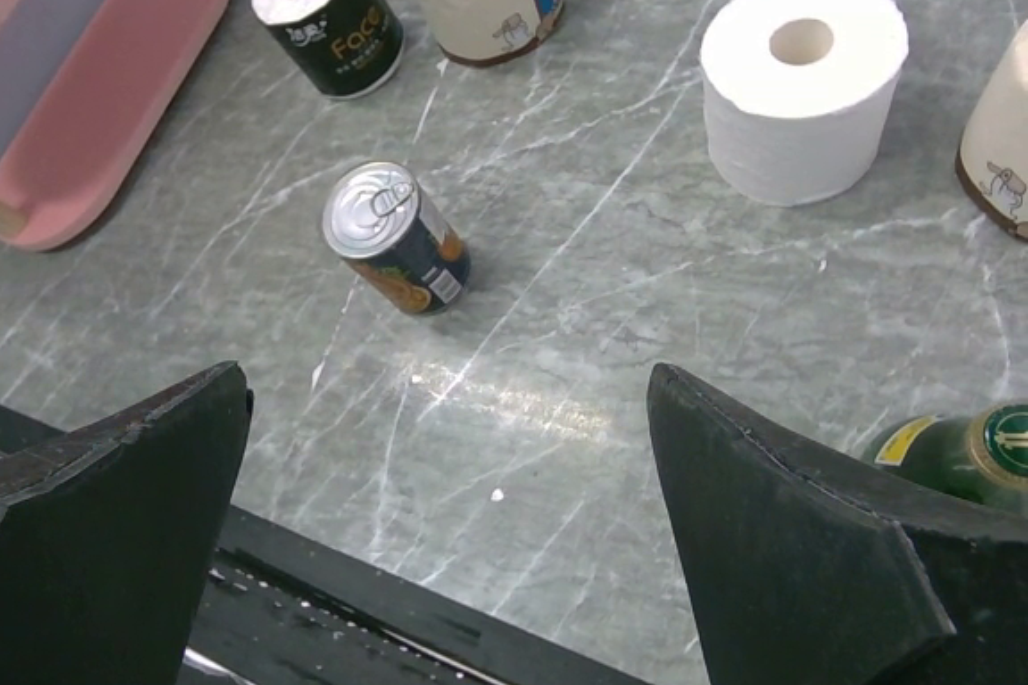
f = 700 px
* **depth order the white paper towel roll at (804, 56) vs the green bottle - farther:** The white paper towel roll
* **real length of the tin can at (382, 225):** 123 millimeters
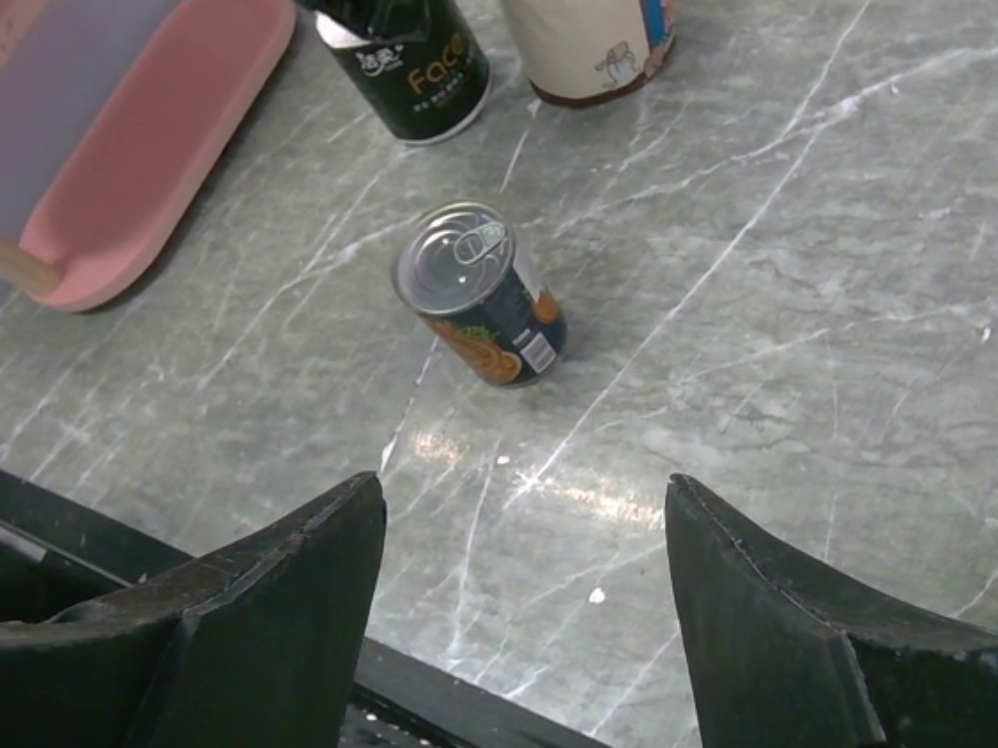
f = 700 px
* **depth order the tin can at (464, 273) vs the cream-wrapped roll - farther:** The cream-wrapped roll
